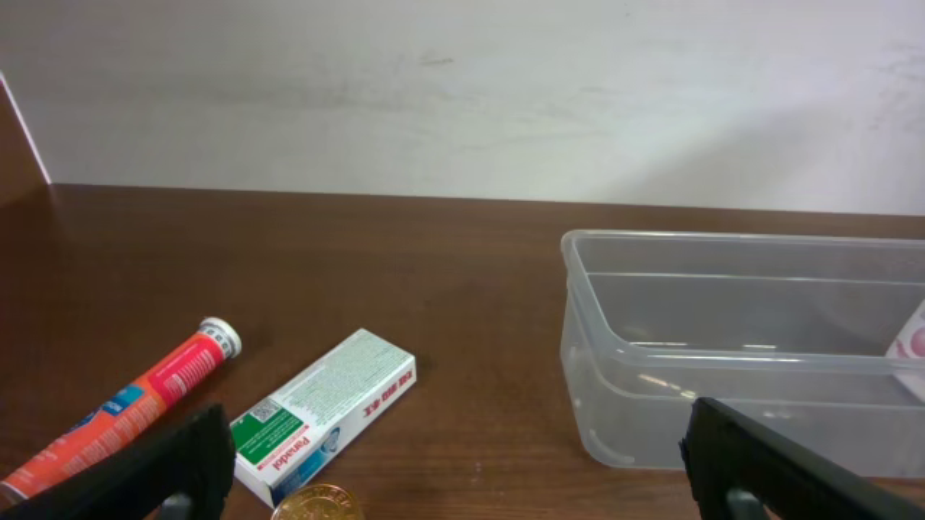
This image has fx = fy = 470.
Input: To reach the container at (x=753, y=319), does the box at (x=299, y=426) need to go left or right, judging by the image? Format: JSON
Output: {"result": "right"}
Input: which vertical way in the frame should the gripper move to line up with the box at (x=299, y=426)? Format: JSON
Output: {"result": "down"}
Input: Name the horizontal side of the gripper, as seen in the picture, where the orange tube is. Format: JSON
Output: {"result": "left"}
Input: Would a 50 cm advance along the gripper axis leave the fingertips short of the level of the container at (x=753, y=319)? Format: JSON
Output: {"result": false}
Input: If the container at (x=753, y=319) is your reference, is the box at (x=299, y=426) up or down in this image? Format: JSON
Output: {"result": "down"}
